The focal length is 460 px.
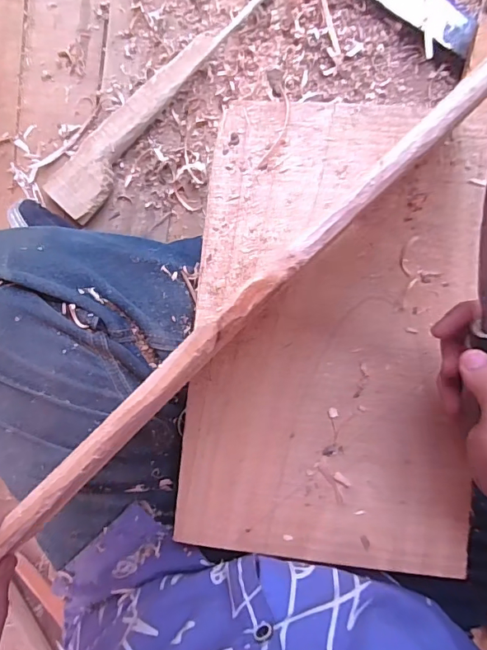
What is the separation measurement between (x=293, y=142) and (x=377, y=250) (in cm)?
10.0

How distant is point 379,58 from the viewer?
0.482 m

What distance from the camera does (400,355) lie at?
333mm

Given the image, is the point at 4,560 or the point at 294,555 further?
the point at 294,555

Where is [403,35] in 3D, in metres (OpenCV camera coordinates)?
(0.156, -0.285, 0.478)

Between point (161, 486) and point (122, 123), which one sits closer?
point (161, 486)

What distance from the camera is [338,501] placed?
0.326 meters

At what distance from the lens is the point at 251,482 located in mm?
328

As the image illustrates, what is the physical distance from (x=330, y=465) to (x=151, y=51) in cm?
43.1

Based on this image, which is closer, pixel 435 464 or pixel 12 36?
pixel 435 464

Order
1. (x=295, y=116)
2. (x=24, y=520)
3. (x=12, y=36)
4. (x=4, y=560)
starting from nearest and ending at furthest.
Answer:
(x=24, y=520) → (x=4, y=560) → (x=295, y=116) → (x=12, y=36)

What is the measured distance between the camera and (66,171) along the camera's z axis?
0.473m

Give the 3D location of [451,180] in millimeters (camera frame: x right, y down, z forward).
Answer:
(148, -103, 347)

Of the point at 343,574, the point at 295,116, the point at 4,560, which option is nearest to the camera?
the point at 4,560

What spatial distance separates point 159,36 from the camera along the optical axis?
1.540 feet

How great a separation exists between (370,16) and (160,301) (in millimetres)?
365

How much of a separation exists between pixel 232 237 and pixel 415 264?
0.433ft

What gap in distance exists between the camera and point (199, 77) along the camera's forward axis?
0.477 m

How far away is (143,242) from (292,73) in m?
0.248

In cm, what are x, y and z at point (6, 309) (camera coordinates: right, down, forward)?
(-15.4, -0.9, 28.8)

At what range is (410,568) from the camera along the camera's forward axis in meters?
0.324

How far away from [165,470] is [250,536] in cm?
8.2

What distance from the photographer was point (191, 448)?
1.086 feet
